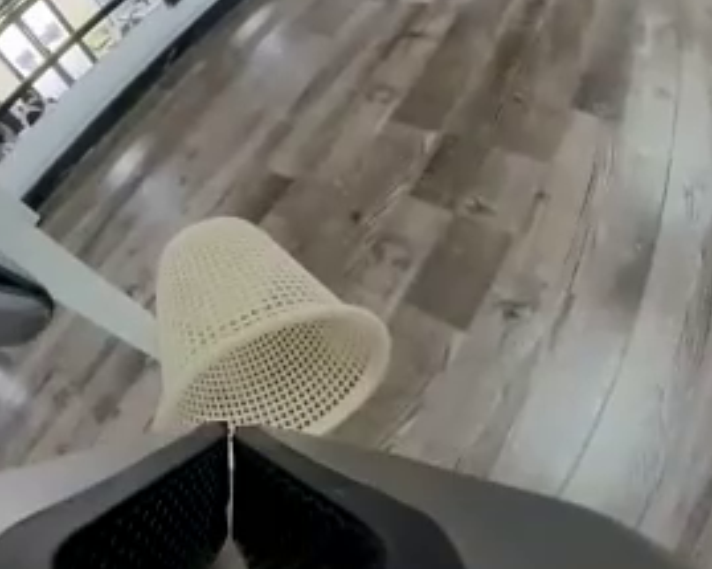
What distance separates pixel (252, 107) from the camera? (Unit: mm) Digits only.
857
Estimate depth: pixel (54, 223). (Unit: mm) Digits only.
834
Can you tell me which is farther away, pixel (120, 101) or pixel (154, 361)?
pixel (120, 101)
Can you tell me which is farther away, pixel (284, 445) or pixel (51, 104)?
pixel (51, 104)
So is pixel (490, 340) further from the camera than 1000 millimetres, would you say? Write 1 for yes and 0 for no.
0
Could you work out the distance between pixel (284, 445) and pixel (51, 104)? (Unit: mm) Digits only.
1328
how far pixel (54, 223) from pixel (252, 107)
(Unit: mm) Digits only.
616
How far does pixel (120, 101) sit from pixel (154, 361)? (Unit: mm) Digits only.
830
